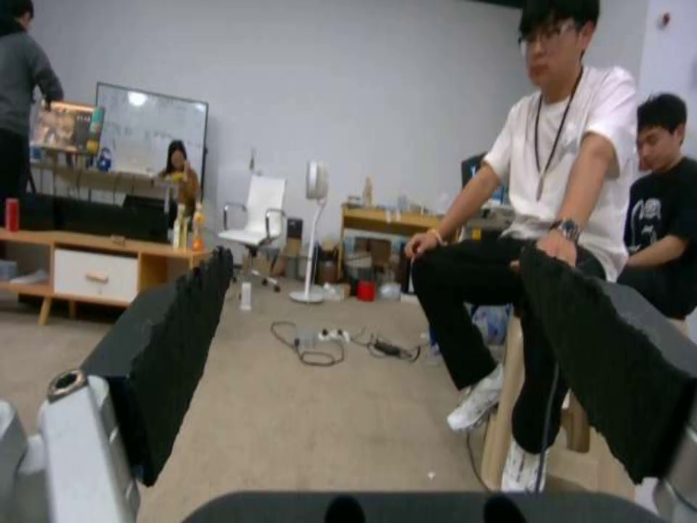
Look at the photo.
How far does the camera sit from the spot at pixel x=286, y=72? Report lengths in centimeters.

511.8 cm.

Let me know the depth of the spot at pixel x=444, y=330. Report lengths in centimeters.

127.9 cm.

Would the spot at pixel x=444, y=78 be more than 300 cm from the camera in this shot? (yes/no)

Yes.

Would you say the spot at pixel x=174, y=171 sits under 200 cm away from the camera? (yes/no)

No.

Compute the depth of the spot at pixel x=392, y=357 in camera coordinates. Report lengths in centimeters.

224.4 cm.

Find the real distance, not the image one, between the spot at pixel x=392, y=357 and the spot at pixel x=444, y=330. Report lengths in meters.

1.003 m.

